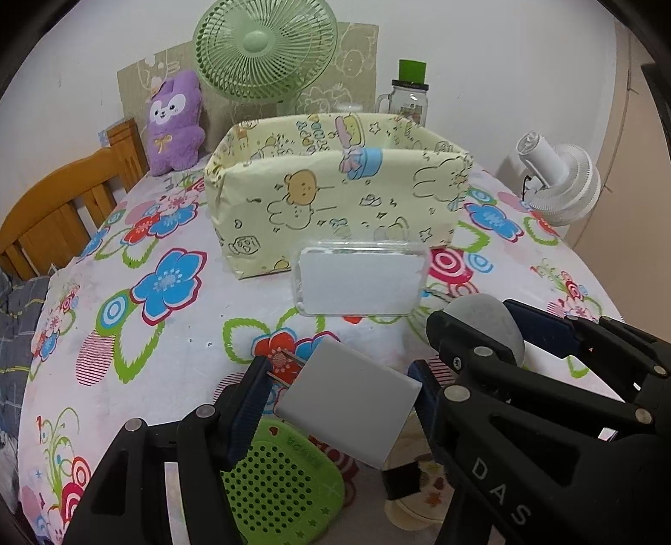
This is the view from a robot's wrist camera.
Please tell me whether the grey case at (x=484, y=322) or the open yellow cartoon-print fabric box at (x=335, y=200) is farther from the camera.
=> The open yellow cartoon-print fabric box
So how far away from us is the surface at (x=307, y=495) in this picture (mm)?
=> 94 millimetres
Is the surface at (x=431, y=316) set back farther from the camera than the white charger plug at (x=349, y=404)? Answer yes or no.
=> Yes
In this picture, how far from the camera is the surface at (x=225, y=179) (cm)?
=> 14.1 centimetres
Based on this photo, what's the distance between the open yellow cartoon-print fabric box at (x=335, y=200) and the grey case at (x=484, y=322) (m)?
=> 0.119 metres
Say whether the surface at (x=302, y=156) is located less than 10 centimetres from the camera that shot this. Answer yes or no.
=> No
